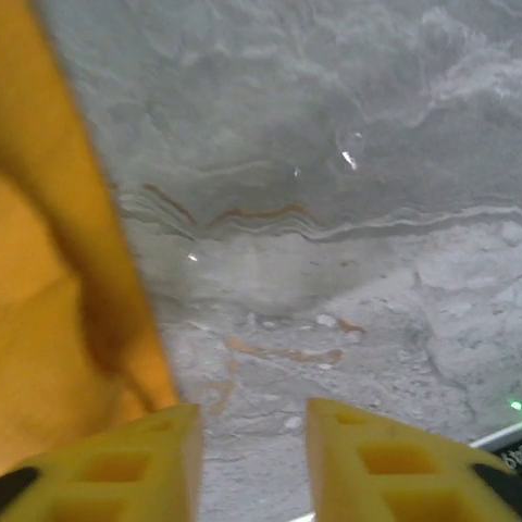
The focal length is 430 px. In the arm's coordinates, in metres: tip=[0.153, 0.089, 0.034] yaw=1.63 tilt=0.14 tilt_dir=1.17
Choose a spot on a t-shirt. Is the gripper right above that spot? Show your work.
T-shirt: at (0, 306)
Spot straight below the gripper: (242, 348)
Offset right in the picture ≈ -0.054 m
Offset up in the picture ≈ 0.024 m
Picture right, in the arm's axes = (cos(yaw), sin(yaw)) = (cos(1.63), sin(1.63)) = (-0.059, 0.998)
Picture up, in the arm's axes = (-sin(yaw), cos(yaw)) = (-0.998, -0.059)
Move = offset right · picture right + offset up · picture up = -0.054 · (-0.059, 0.998) + 0.024 · (-0.998, -0.059) = (-0.021, -0.055) m
Target = tip + move = (0.153, 0.089) + (-0.021, -0.055) = (0.132, 0.034) m
Distance to move = √((-0.021)² + (-0.055)²) = 0.059 m
Lined up (within 0.02 m)? 0.059 ≥ 0.02, so no
